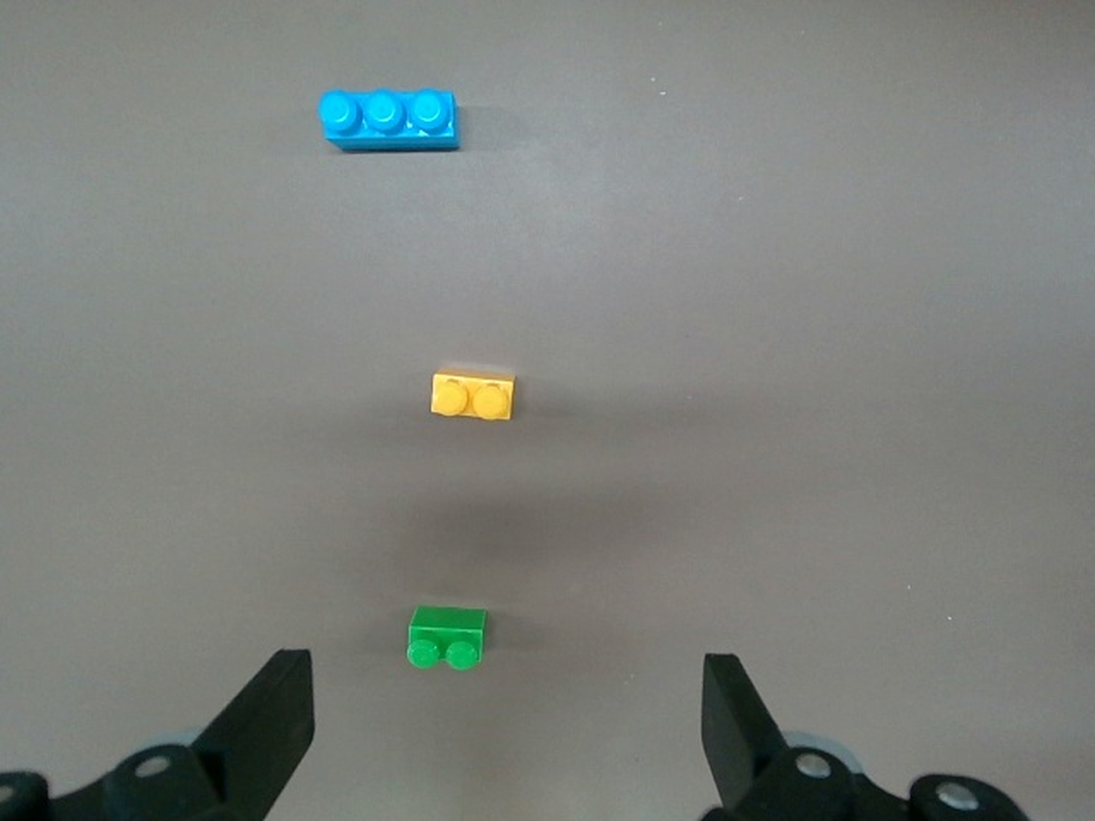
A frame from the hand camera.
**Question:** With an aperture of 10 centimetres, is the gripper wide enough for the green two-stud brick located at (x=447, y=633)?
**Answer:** Yes

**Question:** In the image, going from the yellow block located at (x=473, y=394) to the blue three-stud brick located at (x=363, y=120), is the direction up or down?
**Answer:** Up

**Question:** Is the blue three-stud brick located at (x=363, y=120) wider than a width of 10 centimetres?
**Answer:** No

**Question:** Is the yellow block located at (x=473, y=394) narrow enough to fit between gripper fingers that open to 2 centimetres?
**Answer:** No

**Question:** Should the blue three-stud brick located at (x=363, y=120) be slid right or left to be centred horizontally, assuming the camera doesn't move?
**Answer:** Right

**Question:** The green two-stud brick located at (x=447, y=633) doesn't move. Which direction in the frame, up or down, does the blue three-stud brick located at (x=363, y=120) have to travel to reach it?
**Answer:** Down

